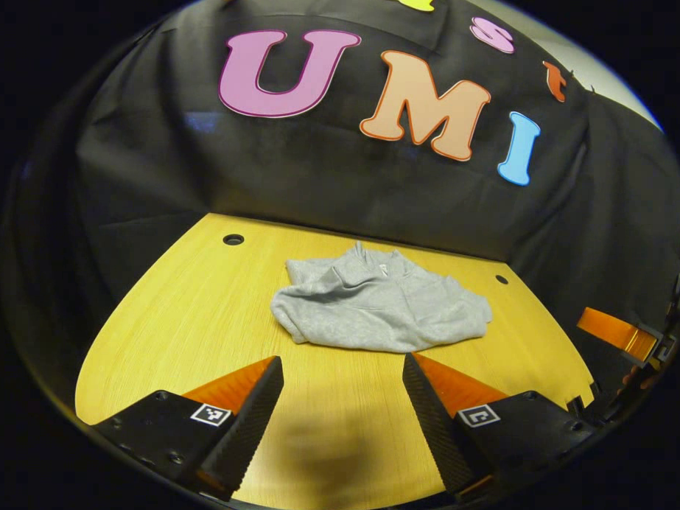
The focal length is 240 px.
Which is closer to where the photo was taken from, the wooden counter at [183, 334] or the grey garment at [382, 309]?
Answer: The wooden counter, by the look of it.
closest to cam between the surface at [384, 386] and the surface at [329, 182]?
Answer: Pretty sure it's the surface at [384, 386].
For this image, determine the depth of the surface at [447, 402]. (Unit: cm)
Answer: The depth is 8.2cm.
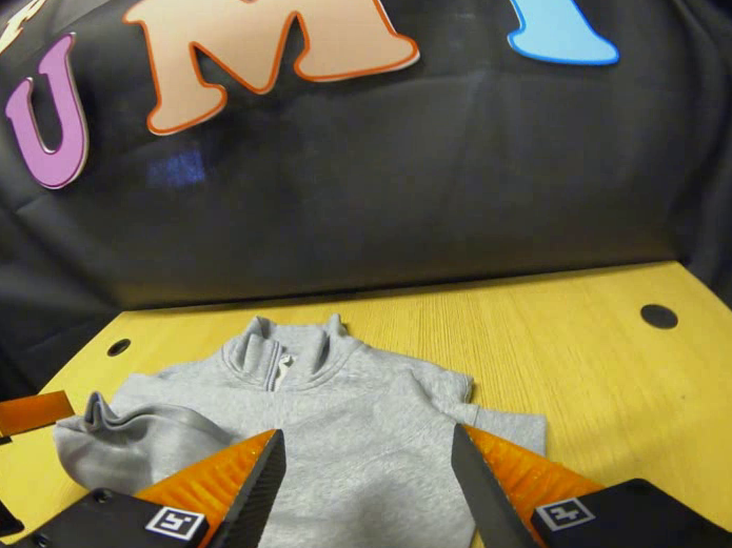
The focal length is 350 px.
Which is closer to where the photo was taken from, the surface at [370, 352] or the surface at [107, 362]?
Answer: The surface at [370, 352], by the look of it.
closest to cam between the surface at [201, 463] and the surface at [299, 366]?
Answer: Pretty sure it's the surface at [201, 463].
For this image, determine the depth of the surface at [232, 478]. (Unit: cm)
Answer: The depth is 9.4cm.
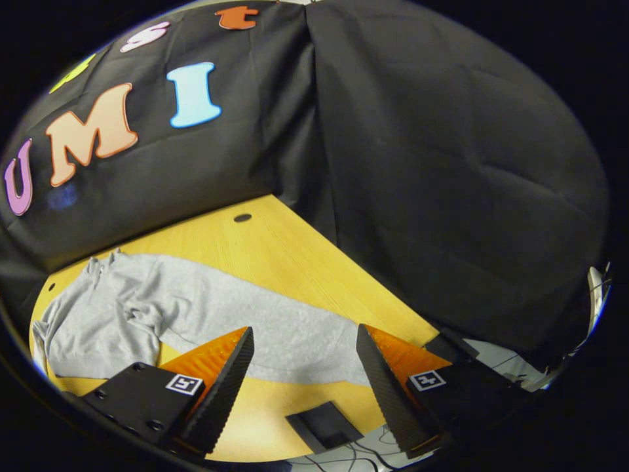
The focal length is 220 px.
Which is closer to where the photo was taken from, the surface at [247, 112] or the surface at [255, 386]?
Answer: The surface at [255, 386], by the look of it.
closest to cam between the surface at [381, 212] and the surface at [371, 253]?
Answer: Pretty sure it's the surface at [381, 212].
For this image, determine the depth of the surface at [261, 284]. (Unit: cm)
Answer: The depth is 38.4cm.
